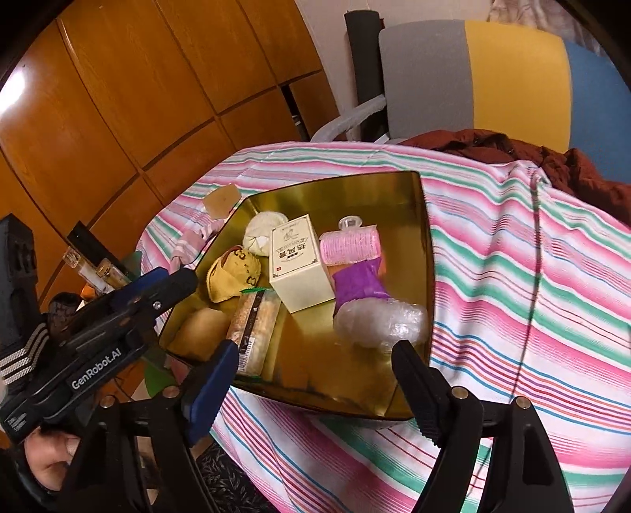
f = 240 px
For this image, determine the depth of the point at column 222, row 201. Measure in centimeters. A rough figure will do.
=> 47 centimeters.
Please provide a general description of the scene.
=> A shiny container holding assorted small items rests on a surface covered with a multicoloured striped cloth. Wooden panelling is visible on the left, and a chair-like seat back with broad colour bands stands at the upper right. Black gripper parts and part of a person's hand appear near the lower edge.
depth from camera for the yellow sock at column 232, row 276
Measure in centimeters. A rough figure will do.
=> 28 centimeters.
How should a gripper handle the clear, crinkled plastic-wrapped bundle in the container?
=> Gently, with a light, wide grasp.
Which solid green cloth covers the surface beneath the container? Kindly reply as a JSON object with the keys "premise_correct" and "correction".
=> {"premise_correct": false, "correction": "The cloth is not solid green; it has stripes of pink, white, green, blue and other colours."}
